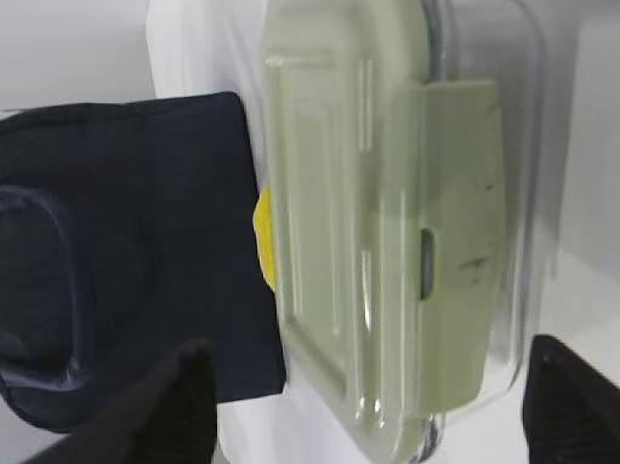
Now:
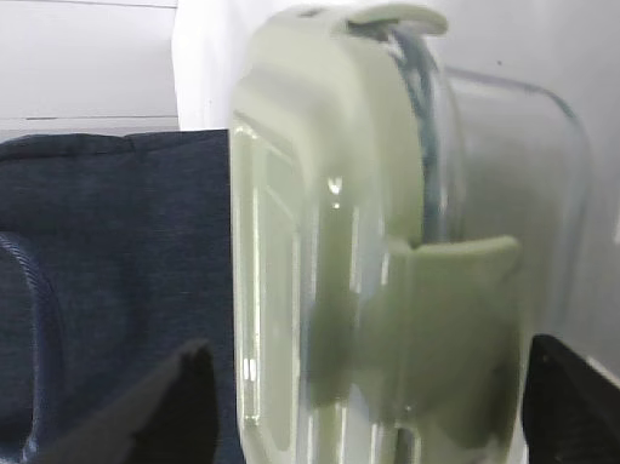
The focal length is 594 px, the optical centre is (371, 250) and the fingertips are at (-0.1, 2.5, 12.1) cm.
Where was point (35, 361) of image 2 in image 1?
[73, 294]
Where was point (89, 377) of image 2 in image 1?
[116, 314]
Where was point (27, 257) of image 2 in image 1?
[56, 208]
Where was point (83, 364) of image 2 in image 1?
[110, 302]
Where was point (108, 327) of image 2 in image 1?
[129, 269]
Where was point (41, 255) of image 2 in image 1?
[68, 207]
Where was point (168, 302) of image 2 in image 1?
[178, 247]
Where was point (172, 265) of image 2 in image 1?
[180, 215]
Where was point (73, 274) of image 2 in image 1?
[96, 223]
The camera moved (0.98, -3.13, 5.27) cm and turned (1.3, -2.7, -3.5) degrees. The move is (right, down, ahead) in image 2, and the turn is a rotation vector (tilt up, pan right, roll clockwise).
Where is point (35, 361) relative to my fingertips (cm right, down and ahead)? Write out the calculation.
In image 1: (73, 294)
Lens distortion: small
Corrected for the turn = (73, 294) rotated by (-1.3, 2.7, 3.5) degrees = (104, 289)
Parallax in y = 289 - 361 = -72 px
Pixels from centre = 289 - 250 = 39 px
Depth = (focal length * move down - pixels from centre * move ahead) / parallax = (594 * (-3.13) - 39 * 5.27) / (-72) = (-1859.22 - 205.53) / (-72) = -2064.75 / (-72) = 28.7 cm
Right of the camera: about -16.0 cm
Down from the camera: about 5.3 cm
From the fingertips = (right, down, depth) - fingertips = (-16.0, 5.3, 28.7) - (-0.1, 2.5, 12.1) = (-15.9, 2.8, 16.6) cm
Between the fingers? no
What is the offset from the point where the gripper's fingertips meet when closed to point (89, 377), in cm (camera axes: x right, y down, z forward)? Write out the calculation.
In image 1: (116, 314)
Lens distortion: small
Corrected for the turn = (116, 314) rotated by (-1.3, 2.7, 3.5) degrees = (144, 312)
Parallax in y = 312 - 377 = -65 px
Pixels from centre = 312 - 250 = 62 px
Depth = (focal length * move down - pixels from centre * move ahead) / parallax = (594 * (-3.13) - 62 * 5.27) / (-65) = (-1859.22 - 326.74) / (-65) = -2185.96 / (-65) = 33.6 cm
Right of the camera = (x - centre x) * depth / focal length = (89 - 371) * 33.6 / 594 = -16.0 cm
Down from the camera = (y - centre y) * depth / focal length = (377 - 250) * 33.6 / 594 = 7.2 cm
From the fingertips = (right, down, depth) - fingertips = (-16.0, 7.2, 33.6) - (-0.1, 2.5, 12.1) = (-15.9, 4.7, 21.5) cm
Between the fingers? no
